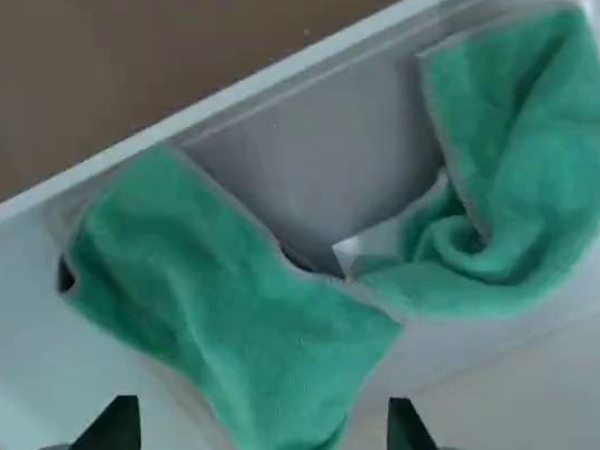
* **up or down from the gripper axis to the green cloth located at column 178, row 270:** Up
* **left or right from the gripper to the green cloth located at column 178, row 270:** Left
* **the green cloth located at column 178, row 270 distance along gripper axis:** 58 millimetres
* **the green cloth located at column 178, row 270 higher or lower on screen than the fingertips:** Higher
